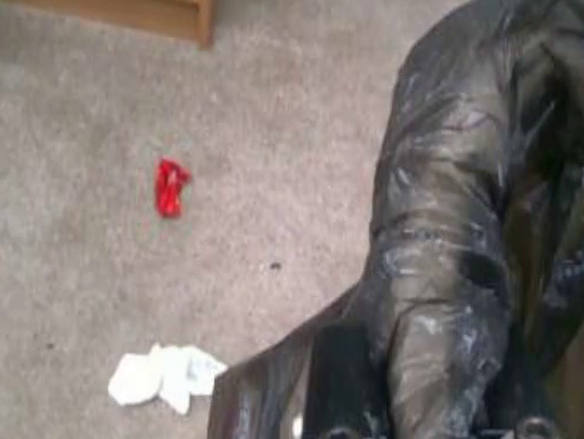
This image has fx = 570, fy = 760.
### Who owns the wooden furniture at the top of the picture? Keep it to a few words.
Can't tell from the photo

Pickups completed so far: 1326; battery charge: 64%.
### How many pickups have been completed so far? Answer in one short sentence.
So far, 1326 pickups have been completed.

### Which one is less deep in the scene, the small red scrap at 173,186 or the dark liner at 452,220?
Pretty sure it's the dark liner.

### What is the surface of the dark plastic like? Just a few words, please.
Shiny and wrinkled

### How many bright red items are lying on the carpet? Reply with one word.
One

